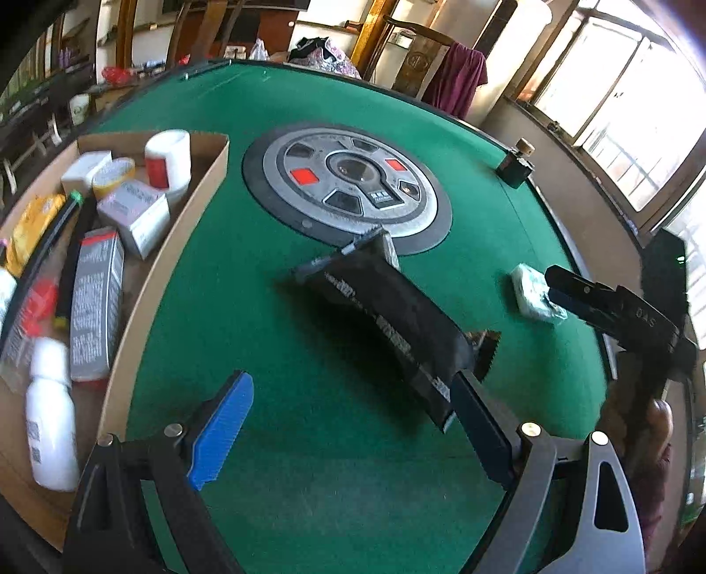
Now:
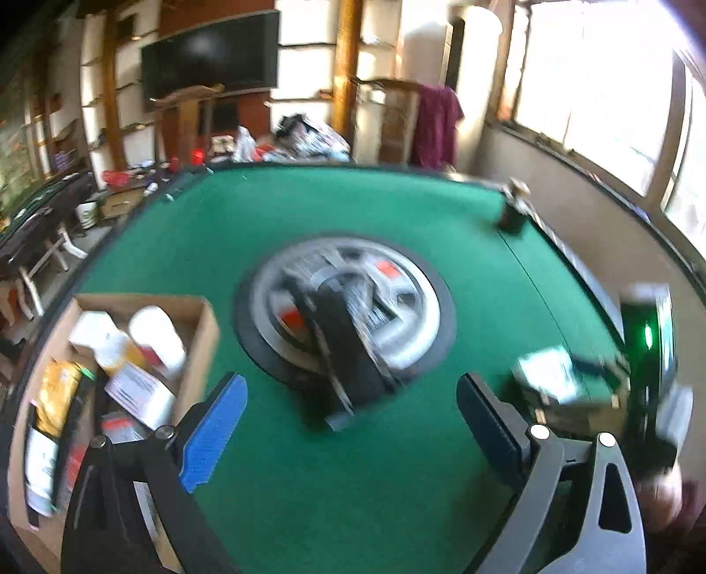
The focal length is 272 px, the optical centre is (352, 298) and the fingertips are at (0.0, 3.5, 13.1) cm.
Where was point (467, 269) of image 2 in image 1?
[466, 190]
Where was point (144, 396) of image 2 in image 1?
[139, 206]
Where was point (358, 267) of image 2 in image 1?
[370, 157]
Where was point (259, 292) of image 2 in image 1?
[273, 151]
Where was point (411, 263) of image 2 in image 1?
[417, 168]
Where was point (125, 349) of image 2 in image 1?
[126, 171]
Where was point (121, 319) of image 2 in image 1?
[124, 156]
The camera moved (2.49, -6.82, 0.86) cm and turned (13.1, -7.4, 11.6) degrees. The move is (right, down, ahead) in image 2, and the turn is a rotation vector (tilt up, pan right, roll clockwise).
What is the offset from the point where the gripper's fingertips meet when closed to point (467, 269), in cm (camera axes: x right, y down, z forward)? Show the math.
In image 1: (466, 190)
Lens distortion: too large to triangulate
Depth: about 33.2 cm
Right of the camera: about 15.1 cm
Down from the camera: about -3.8 cm
From the fingertips = (right, down, depth) - fingertips = (15.1, -3.8, 33.2) - (0.0, 3.5, 13.1) = (15.1, -7.3, 20.1) cm
Is that point where the fingertips would close? no
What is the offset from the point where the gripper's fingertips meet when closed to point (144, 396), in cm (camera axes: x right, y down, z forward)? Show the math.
In image 1: (139, 206)
Lens distortion: too large to triangulate
Depth: about 13.7 cm
Right of the camera: about -14.3 cm
Down from the camera: about 6.7 cm
From the fingertips = (right, down, depth) - fingertips = (-14.3, 6.7, 13.7) - (0.0, 3.5, 13.1) = (-14.3, 3.2, 0.6) cm
Is that point where the fingertips would close? no
